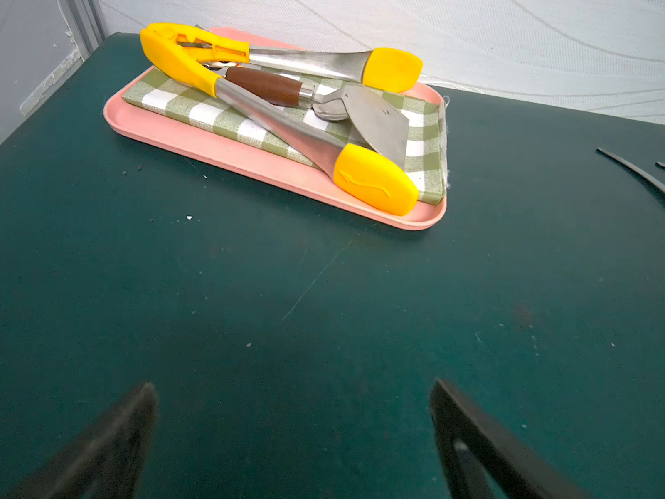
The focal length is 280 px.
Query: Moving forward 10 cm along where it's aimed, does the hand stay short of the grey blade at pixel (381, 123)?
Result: yes
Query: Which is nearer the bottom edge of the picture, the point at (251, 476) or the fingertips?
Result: the point at (251, 476)
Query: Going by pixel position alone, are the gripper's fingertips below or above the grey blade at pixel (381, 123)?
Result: below
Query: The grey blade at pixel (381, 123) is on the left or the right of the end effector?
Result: right
